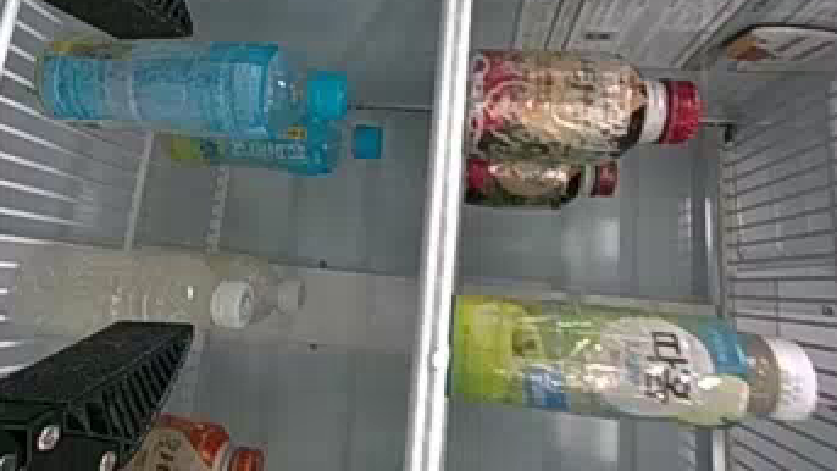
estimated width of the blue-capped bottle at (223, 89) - 0.06m
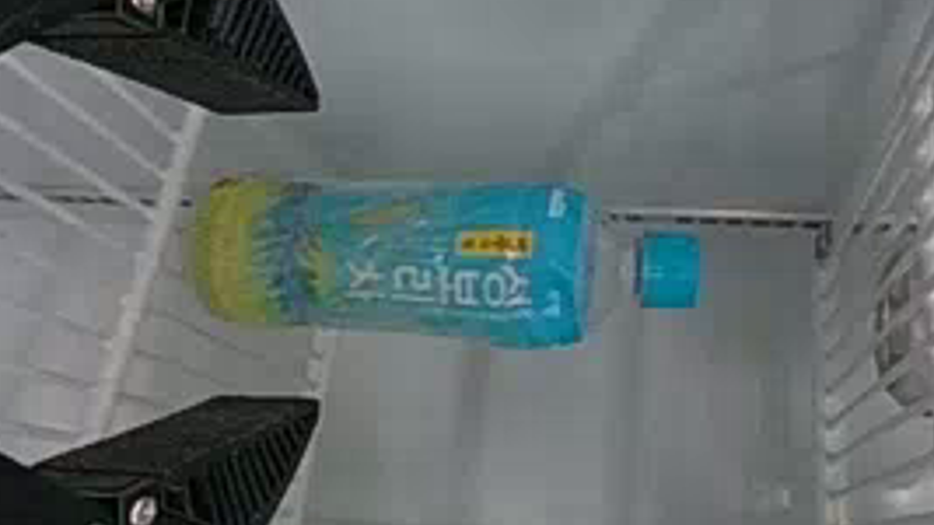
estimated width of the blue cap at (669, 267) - 0.02m
